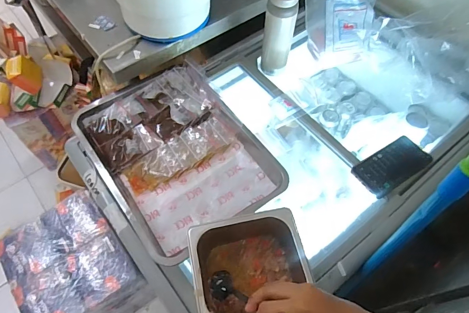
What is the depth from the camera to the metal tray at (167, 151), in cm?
69.7
